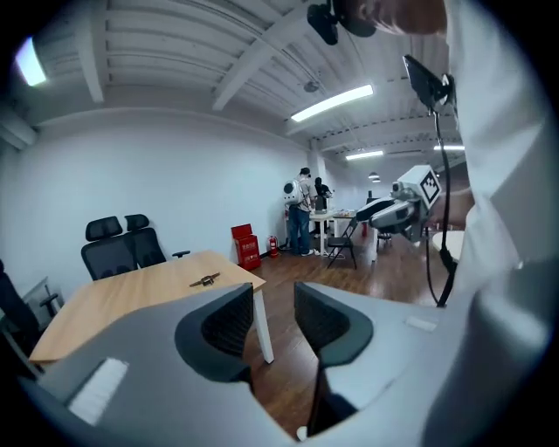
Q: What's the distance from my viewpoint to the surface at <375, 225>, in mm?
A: 208 millimetres
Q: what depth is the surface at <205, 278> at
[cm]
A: 52.7 centimetres
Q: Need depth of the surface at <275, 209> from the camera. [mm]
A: 2416 millimetres
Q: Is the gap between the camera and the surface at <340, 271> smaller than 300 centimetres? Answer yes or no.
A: Yes
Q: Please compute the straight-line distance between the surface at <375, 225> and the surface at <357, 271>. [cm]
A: 175.8 centimetres
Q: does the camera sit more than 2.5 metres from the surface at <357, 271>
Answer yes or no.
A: No
